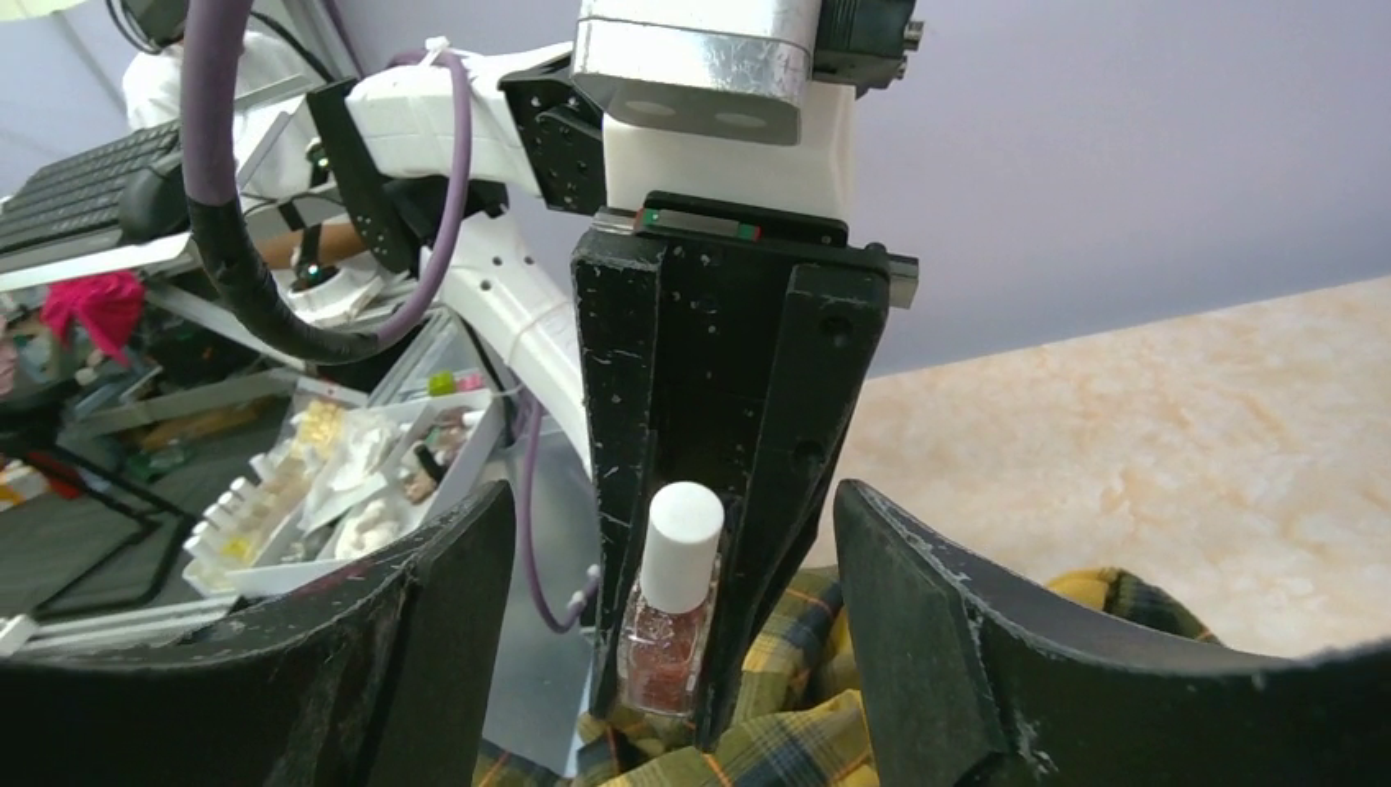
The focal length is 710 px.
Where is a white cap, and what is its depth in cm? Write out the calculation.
Position in the image: (683, 515)
Edges: (646, 542), (715, 553)
Size in the image = √((715 - 646)² + (553 - 542)²) = 70 px
Real size ≈ 1.5 cm
Distance = focal length × real size / size in the image = 710 × 1.5 / 70 = 15.2 cm
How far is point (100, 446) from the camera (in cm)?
287.7
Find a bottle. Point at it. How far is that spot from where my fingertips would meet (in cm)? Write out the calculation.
Where the fingertips would meet: pixel (676, 496), depth ≈ 14.9 cm
Bottle: pixel (668, 610), depth ≈ 16.1 cm
Forward = object depth - fingertip depth = 16.1 - 14.9 = 1.2 cm
Right of the fingertips ≈ -0.2 cm
Down from the fingertips ≈ 2.8 cm
Distance = √(forward² + right² + down²) = √(1.2² + (-0.2)² + 2.8²) = 3.1 cm
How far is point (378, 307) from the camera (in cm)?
125.6
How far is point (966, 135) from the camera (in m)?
0.634
